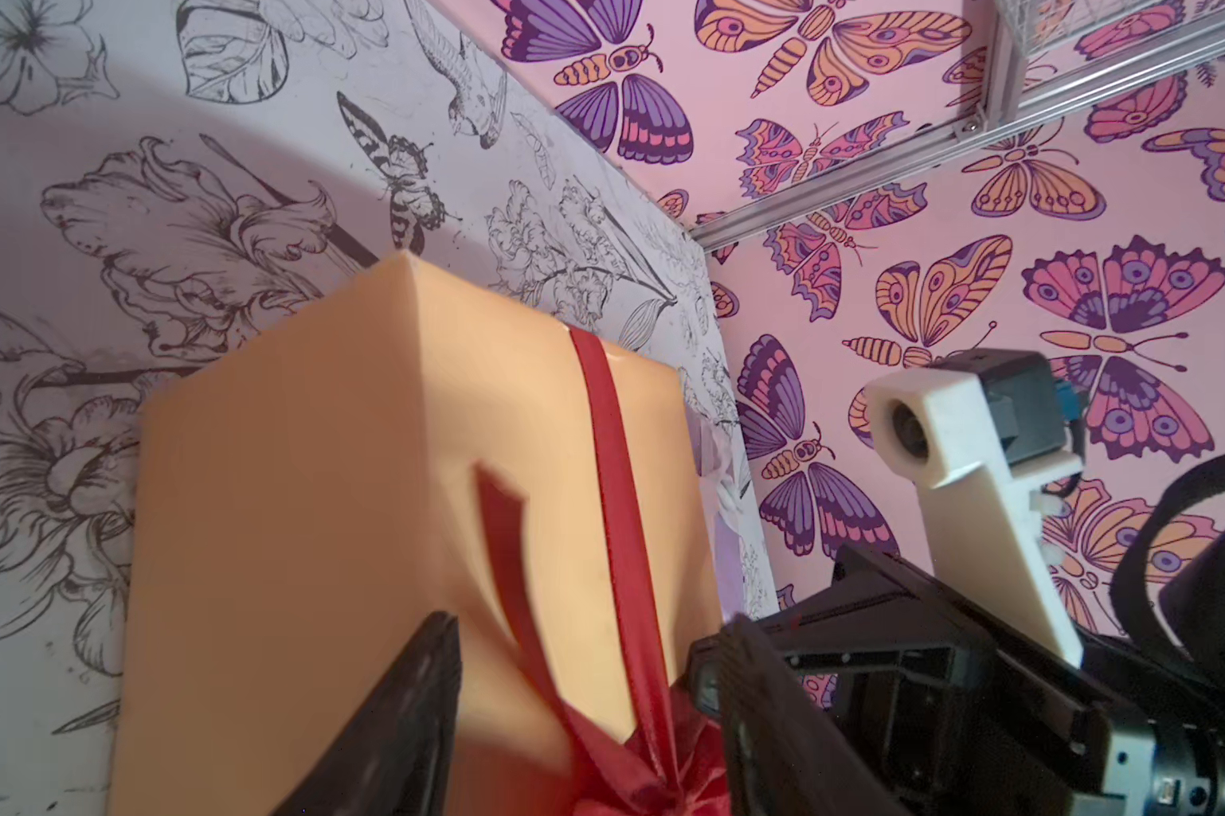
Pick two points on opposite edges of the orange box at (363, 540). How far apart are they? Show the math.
Real span ≈ 14.5 cm
Opposite edges: (135, 542), (604, 538)
Span in the image = √((604 − 135)² + (542 − 538)²) = 469 px
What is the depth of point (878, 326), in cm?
72.6
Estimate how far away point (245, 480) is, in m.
0.148
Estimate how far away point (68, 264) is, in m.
0.175
